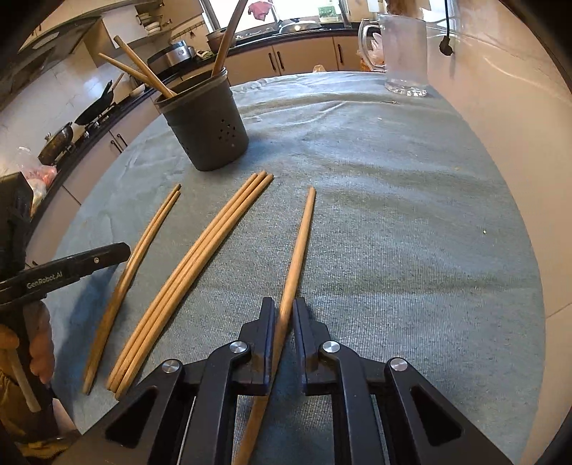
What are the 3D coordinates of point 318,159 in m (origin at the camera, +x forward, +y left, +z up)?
(0.194, -0.034, 0.082)

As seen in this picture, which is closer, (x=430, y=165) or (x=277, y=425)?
(x=277, y=425)

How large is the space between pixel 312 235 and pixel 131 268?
0.167 m

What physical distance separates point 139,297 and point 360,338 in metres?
0.173

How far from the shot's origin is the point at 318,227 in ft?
0.504

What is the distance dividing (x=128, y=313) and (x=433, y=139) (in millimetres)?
352

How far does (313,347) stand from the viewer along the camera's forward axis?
0.079 meters

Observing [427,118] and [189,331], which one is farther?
[427,118]

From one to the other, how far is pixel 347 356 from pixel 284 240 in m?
0.096

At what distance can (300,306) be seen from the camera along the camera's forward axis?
110mm

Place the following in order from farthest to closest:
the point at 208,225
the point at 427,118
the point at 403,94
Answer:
the point at 403,94, the point at 427,118, the point at 208,225

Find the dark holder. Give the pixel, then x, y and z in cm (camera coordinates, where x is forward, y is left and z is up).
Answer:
(206, 125), at (18.0, 7.3, 11.7)

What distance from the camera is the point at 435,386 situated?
0.259 feet

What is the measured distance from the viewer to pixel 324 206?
0.162 metres

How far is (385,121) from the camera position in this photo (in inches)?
8.32

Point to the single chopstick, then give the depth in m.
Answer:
[297, 250], 0.143 m

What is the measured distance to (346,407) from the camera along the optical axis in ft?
0.160

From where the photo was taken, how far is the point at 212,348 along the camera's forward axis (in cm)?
12.3

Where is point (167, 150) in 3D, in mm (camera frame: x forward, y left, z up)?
(301, 189, 160)
